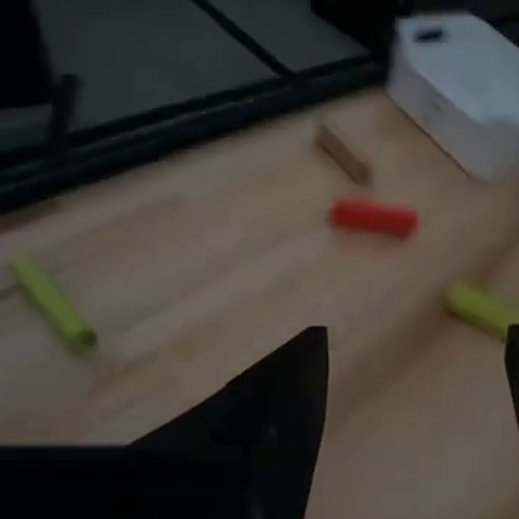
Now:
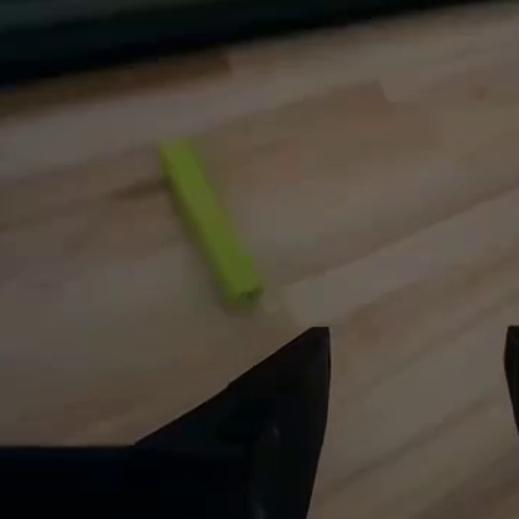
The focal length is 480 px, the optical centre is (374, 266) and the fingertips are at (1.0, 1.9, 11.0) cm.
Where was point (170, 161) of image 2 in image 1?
[19, 270]
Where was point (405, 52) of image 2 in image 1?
[198, 169]
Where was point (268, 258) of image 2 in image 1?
[102, 318]
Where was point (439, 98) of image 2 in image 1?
[227, 192]
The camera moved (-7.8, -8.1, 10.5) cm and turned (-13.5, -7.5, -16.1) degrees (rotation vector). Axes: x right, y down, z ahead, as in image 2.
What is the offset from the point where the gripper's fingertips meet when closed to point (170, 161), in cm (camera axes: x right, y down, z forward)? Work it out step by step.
Same point in image 1: (19, 270)
Lens distortion: small
With the camera's turn undone = (19, 270) rotated by (13.5, 7.5, 16.1) degrees = (121, 73)
Disparity in y = 73 − 161 = -88 px
Pixels from centre = 73 − 266 = -193 px
Depth = (focal length × move down − pixels from centre × move ahead) / disparity = (480 × (-8.1) − (-193) × 10.5) / (-88) = (-3888 − (-2026.5)) / (-88) = -1861.5 / (-88) = 21.2 cm
Right of the camera = (x − centre x) × depth / focal length = (170 − 374) × 21.2 / 480 = -9.0 cm
Down from the camera = (y − centre y) × depth / focal length = (161 − 266) × 21.2 / 480 = -4.6 cm
From the fingertips = (right, down, depth) − fingertips = (-9.0, -4.6, 21.2) − (1.0, 1.9, 11.0) = (-10.0, -6.5, 10.2) cm
Between the fingers? no
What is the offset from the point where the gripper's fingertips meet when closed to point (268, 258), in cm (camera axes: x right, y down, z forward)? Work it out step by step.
Same point in image 1: (102, 318)
Lens distortion: small
With the camera's turn undone = (102, 318) rotated by (13.5, 7.5, 16.1) degrees = (187, 140)
Disparity in y = 140 − 258 = -118 px
Pixels from centre = 140 − 266 = -126 px
Depth = (focal length × move down − pixels from centre × move ahead) / disparity = (480 × (-8.1) − (-126) × 10.5) / (-118) = (-3888 − (-1323)) / (-118) = -2565 / (-118) = 21.7 cm
Right of the camera = (x − centre x) × depth / focal length = (268 − 374) × 21.7 / 480 = -4.8 cm
Down from the camera = (y − centre y) × depth / focal length = (258 − 266) × 21.7 / 480 = -0.4 cm
From the fingertips = (right, down, depth) − fingertips = (-4.8, -0.4, 21.7) − (1.0, 1.9, 11.0) = (-5.8, -2.3, 10.7) cm
Between the fingers? no
